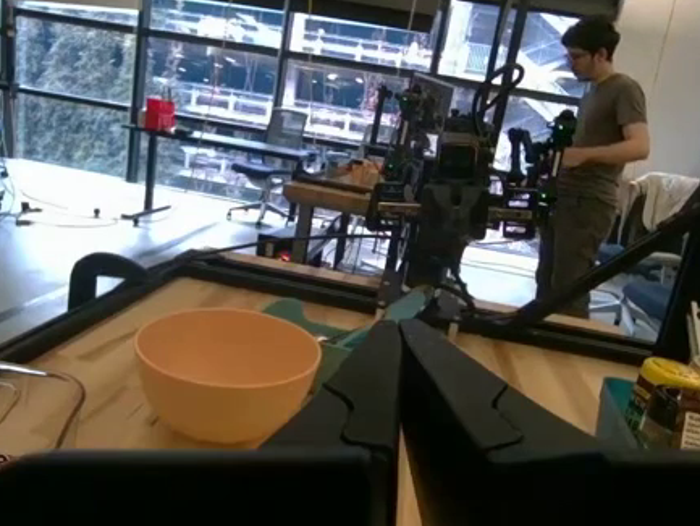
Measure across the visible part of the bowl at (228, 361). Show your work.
Real size ≈ 12.6 cm
Edge pixels: (139, 376), (312, 376)
Apparent size = 312 - 139 = 173 px
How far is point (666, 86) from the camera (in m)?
3.86
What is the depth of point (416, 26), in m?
4.46
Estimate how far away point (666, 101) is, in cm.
386.8
